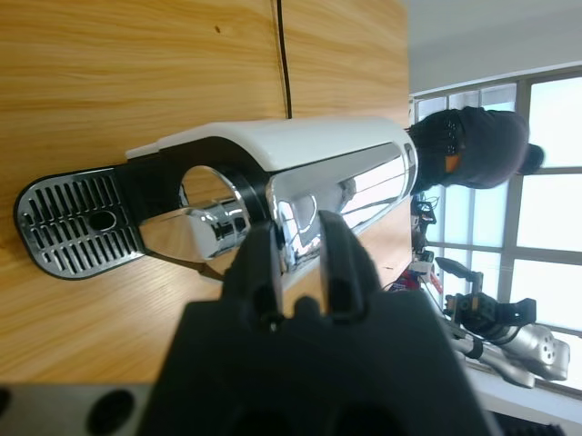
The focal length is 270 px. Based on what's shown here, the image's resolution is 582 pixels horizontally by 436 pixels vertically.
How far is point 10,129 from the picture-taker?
19.5 cm

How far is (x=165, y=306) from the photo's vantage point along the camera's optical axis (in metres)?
0.306

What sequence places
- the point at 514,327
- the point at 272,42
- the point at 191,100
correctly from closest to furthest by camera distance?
1. the point at 191,100
2. the point at 272,42
3. the point at 514,327

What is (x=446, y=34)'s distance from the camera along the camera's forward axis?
1.591 m

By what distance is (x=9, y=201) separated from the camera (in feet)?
0.655

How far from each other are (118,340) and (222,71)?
12.90 inches

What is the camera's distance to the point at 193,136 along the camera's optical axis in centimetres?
14.6

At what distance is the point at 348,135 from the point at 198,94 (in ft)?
0.727

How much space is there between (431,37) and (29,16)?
6.776 feet

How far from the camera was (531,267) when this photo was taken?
234.8 cm

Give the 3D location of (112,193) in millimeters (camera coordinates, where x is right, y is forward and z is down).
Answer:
(-159, 232, -36)

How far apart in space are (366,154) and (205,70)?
245 millimetres

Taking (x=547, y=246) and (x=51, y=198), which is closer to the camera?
(x=51, y=198)

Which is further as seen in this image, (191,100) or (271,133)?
(191,100)

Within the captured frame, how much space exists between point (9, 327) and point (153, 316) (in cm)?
11.6

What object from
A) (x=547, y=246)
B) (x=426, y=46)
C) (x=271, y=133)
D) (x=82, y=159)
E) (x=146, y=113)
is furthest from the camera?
(x=547, y=246)

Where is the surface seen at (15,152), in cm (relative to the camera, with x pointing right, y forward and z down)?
(-21.5, 19.9, -6.4)

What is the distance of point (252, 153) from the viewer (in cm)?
12.7

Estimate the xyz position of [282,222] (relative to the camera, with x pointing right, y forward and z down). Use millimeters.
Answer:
(-7, 128, -6)

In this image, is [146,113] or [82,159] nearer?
[82,159]

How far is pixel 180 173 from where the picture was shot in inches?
6.62

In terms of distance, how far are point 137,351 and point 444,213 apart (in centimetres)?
289.8

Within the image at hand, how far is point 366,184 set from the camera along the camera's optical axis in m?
0.182
